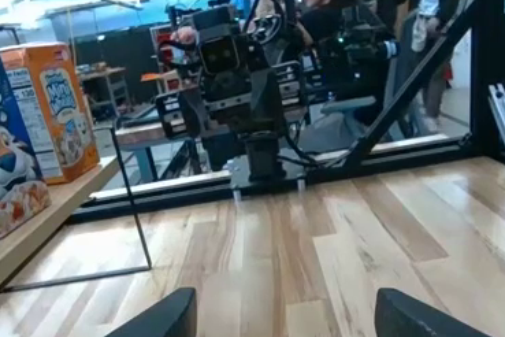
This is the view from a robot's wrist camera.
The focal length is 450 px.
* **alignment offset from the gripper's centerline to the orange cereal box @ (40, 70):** 8 in left, 2 in up
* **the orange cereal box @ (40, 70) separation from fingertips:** 15 in
